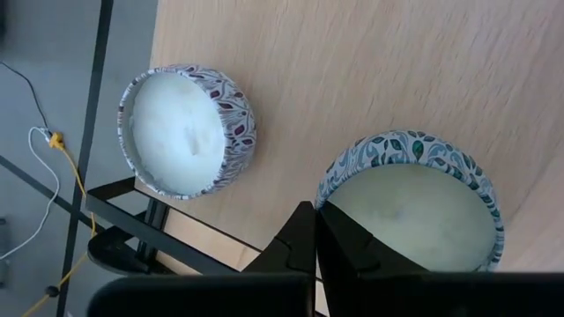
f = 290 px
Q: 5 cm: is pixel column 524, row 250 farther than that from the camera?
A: yes
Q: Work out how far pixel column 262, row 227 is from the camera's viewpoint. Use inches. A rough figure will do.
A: I'd say 6 in.
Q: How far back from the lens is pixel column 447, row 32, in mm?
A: Maybe 104 mm.
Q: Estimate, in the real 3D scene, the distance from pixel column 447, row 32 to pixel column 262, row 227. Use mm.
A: About 118 mm, straight-line.
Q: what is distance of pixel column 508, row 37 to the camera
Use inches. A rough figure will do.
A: It's roughly 4 in from the lens.
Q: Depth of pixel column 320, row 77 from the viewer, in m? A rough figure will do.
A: It's 0.12 m away.
